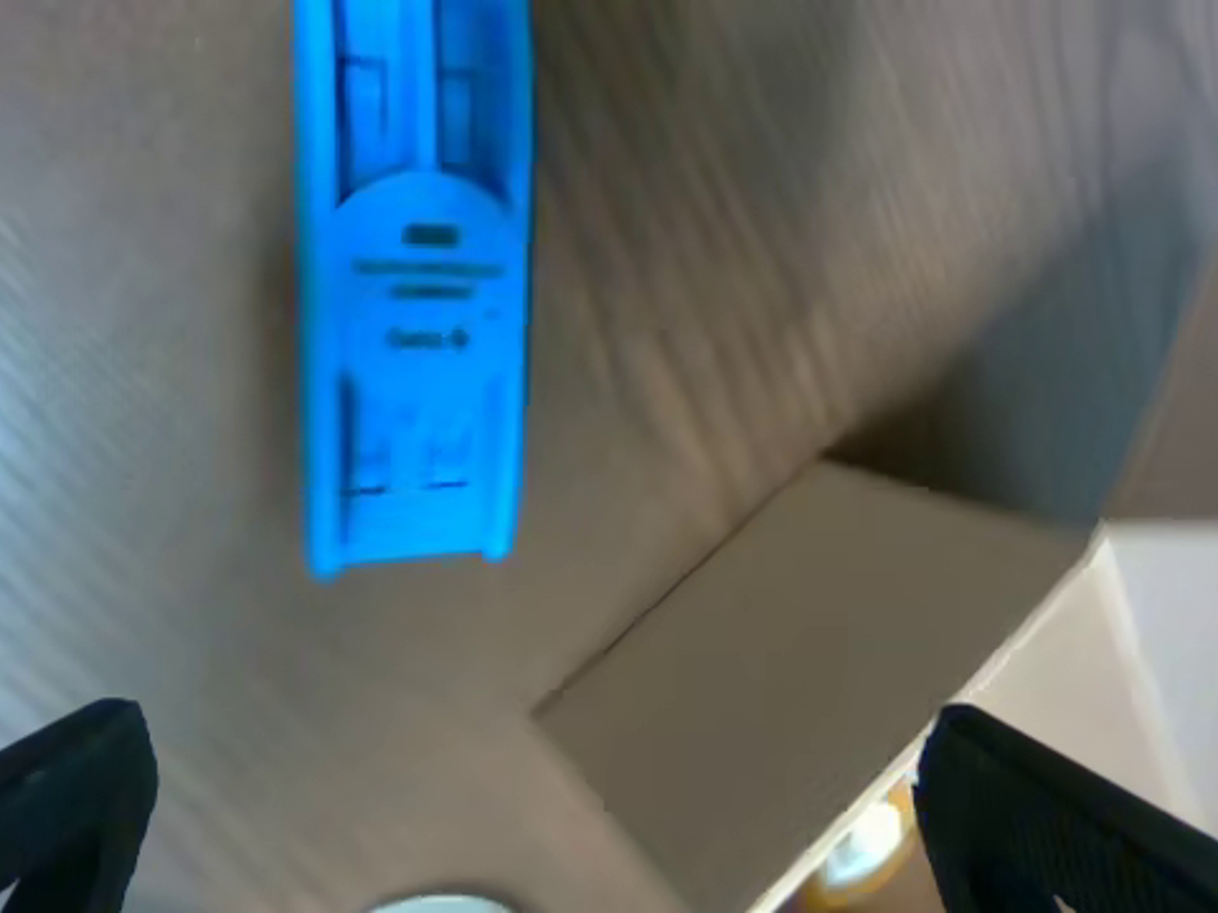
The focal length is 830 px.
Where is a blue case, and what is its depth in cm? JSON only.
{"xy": [412, 64], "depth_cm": 18.3}
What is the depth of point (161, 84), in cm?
18.3
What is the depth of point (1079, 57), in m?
0.296
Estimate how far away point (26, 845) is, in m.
0.074
